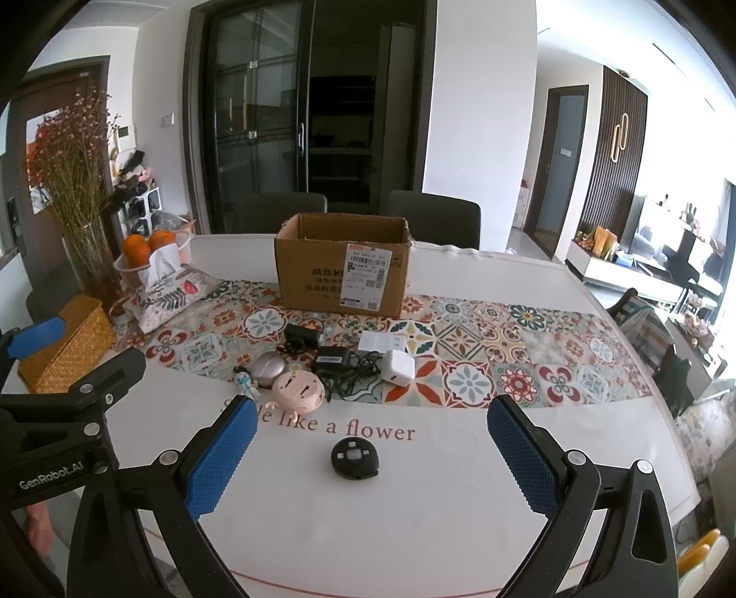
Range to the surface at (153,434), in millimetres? 302 millimetres, roughly.
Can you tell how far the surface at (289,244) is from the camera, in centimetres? That's 47 centimetres.
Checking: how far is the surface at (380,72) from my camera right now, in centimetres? 126 centimetres or so.
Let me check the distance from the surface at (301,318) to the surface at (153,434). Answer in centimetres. About 35 centimetres, straight-line.
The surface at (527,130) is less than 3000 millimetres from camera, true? Yes.
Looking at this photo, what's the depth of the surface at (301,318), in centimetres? The depth is 54 centimetres.
